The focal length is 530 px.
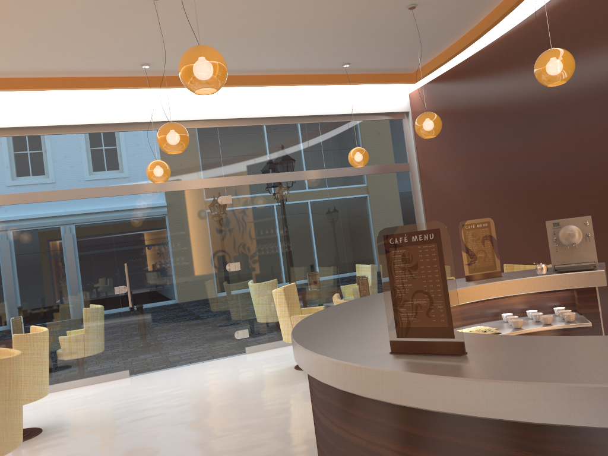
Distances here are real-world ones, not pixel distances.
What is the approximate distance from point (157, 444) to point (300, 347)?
2.93 meters

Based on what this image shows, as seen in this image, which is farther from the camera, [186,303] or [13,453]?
[186,303]

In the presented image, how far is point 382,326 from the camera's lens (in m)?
2.26

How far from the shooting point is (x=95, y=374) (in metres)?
7.06

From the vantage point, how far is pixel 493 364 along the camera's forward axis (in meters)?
1.45

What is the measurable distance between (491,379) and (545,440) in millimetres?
189

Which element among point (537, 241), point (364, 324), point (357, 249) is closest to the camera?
point (364, 324)

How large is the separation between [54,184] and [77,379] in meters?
2.61

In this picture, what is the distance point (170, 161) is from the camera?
7.60 metres

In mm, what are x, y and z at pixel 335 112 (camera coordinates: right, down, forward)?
(510, -1853, 8448)

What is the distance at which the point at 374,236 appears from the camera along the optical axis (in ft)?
28.3

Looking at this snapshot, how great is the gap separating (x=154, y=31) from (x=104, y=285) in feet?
11.3

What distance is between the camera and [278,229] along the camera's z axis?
26.5ft

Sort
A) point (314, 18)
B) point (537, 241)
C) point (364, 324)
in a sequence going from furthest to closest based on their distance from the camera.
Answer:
point (537, 241) → point (314, 18) → point (364, 324)

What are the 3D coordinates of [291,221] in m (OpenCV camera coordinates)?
(-0.20, -0.10, 8.15)

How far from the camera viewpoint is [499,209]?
23.4ft

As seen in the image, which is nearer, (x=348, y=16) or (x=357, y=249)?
(x=348, y=16)

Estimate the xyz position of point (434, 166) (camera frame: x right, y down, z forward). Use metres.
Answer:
(2.10, -0.99, 8.45)

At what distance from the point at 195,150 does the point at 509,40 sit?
448 centimetres

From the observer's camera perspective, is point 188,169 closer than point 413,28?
No

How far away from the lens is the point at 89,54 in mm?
6124

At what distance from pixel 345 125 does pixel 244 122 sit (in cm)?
168

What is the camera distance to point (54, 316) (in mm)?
6943
